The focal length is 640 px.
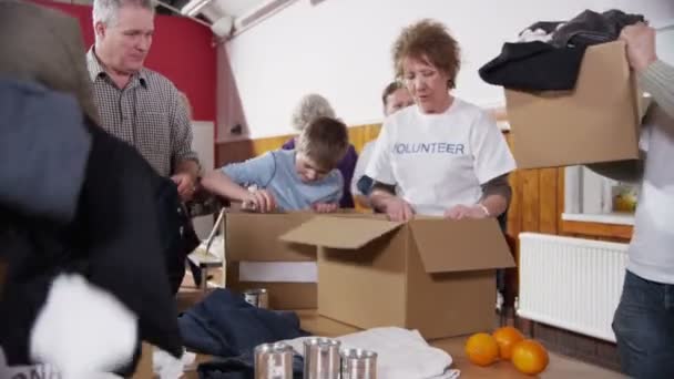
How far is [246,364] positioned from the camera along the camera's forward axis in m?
1.01

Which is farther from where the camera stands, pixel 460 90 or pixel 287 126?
pixel 287 126

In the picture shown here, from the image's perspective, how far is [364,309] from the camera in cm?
145

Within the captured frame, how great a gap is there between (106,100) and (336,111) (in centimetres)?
367

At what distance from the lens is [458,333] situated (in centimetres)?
142

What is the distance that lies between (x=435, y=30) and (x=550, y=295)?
1.98 m

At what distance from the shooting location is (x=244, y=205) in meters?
1.74

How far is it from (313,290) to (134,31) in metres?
0.86

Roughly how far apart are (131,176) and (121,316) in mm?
123

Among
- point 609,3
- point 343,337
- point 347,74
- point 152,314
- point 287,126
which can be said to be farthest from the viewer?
point 287,126

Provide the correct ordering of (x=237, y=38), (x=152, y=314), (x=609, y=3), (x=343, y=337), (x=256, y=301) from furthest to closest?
(x=237, y=38) > (x=609, y=3) > (x=256, y=301) > (x=343, y=337) > (x=152, y=314)

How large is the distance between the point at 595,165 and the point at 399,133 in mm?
545

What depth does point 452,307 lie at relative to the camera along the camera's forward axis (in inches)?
55.7

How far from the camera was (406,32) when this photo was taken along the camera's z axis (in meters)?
1.88

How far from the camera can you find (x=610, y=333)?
9.85 ft

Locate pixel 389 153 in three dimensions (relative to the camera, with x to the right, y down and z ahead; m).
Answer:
(0.15, -0.11, 1.88)

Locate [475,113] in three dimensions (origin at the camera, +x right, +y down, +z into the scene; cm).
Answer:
(39, -22, 182)

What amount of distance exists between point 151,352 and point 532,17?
122 inches

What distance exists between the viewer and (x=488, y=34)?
374cm

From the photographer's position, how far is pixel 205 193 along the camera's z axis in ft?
6.16

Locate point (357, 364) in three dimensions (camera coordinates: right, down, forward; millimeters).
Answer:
(30, 252, 925)

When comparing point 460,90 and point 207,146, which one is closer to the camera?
point 460,90
